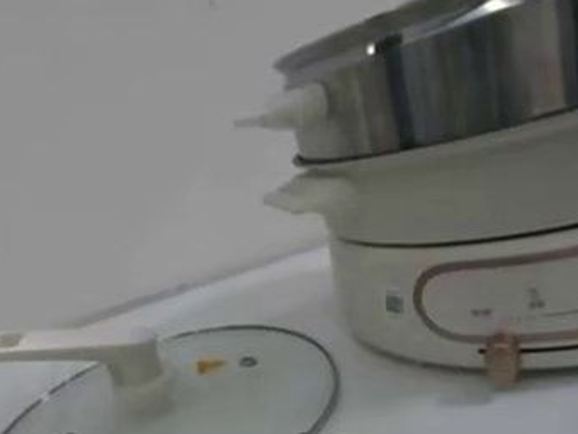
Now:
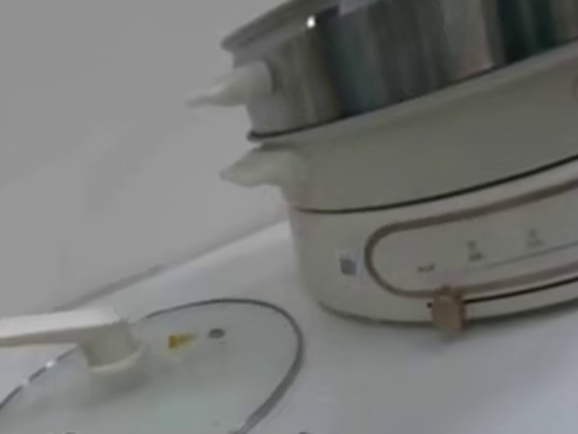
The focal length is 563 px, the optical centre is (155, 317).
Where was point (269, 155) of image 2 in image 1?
[317, 183]
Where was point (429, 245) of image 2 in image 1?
[485, 289]
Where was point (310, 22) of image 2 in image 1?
[369, 49]
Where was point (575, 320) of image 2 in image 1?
out of view
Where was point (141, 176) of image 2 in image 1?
[176, 193]
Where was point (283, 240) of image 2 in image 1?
[321, 269]
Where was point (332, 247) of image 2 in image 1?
[379, 283]
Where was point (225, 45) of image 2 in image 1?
[278, 66]
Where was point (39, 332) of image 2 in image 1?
[66, 348]
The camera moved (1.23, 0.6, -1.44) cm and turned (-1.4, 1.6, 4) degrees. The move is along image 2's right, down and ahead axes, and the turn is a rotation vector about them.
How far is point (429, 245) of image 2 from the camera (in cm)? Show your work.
Match in image 1: (485, 289)
Lens distortion: small
With the camera's turn undone = (485, 289) rotated by (1.4, -1.6, -4) degrees = (462, 254)
Shift in x = 462 − 429 = 33 px
Pixels from centre = 462 − 155 = 307 px
Depth = (focal length × move right − pixels from centre × move ahead) / shift = (563 × 1.23 − 307 × (-1.44)) / 33 = (692.49 − (-442.08)) / 33 = 1134.57 / 33 = 34.4 cm
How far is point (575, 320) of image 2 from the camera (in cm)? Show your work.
Match in image 1: out of view, so can't triangulate
Depth by eye ≈ 31.7 cm
